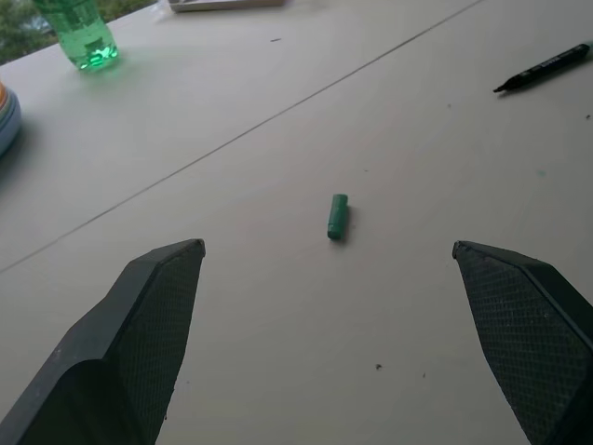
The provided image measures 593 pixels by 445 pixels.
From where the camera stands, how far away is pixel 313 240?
9.17 inches

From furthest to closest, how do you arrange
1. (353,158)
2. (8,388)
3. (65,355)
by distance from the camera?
(353,158) > (8,388) > (65,355)

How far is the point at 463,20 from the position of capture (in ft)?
1.260

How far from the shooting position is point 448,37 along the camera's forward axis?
365mm

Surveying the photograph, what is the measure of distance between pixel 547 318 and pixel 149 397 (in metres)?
0.075

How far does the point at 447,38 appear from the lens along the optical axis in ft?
1.195

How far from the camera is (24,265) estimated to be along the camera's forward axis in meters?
0.260

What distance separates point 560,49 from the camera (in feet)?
1.065

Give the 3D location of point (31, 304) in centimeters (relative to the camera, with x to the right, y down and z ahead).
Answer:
(-17.6, 5.5, 23.9)

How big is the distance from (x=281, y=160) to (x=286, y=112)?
6.2 centimetres

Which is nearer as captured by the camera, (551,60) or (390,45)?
(551,60)

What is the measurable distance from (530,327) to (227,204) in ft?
0.714

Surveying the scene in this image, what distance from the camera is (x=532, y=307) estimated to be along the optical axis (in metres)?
0.071

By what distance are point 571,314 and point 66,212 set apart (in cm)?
32.0

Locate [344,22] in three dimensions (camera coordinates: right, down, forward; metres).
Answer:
(0.055, -0.228, 0.415)

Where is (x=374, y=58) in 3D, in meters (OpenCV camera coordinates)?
(0.077, -0.162, 0.359)

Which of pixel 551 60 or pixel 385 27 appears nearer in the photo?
pixel 551 60

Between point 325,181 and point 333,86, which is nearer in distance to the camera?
point 325,181

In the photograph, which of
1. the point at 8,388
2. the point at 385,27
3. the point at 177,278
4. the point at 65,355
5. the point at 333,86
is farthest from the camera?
the point at 385,27

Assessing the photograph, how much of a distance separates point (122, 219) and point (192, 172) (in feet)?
0.207

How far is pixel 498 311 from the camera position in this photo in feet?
0.269

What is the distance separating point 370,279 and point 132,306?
0.162 m

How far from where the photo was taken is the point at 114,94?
15.83 inches
